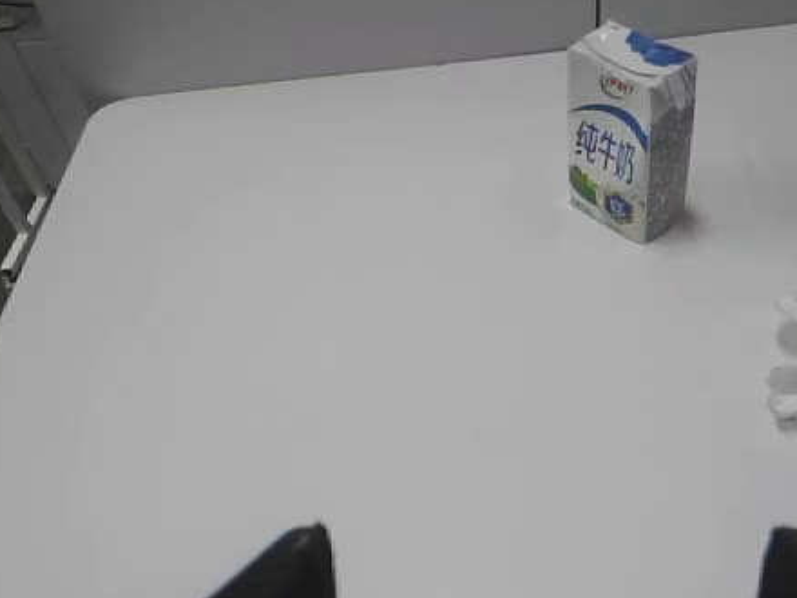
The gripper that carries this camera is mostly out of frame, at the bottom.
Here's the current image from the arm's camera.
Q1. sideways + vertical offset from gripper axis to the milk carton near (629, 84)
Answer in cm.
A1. You'd move 4.8 cm right and 3.8 cm up.

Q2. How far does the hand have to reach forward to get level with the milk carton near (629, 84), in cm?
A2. 36.8 cm forward.

